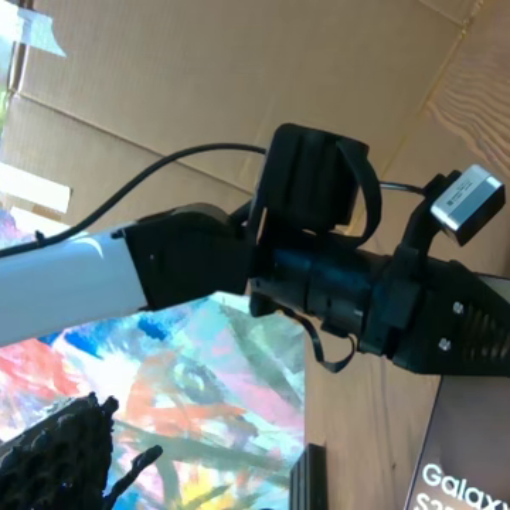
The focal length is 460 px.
<question>How far the fingers are from the phone, in m? Answer in JSON.</question>
<answer>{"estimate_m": 0.203}</answer>
